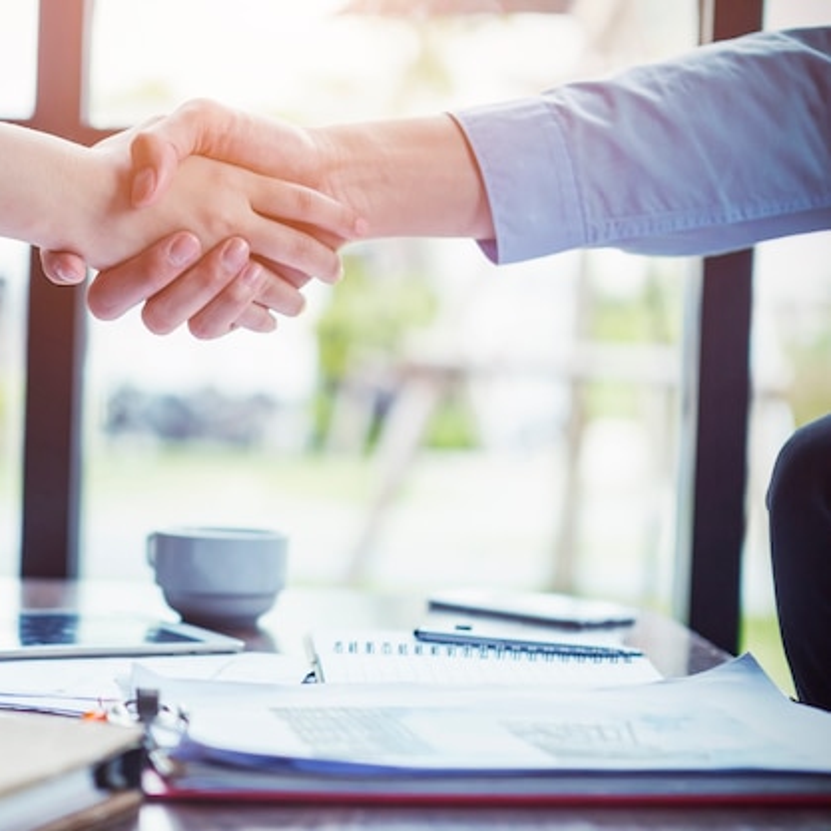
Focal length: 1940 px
Q: Calculate the distance from the white coffee cup at (220,572) to the spiral notebook at (465,662). Answer in centimetres. Just the number.
A: 17.3
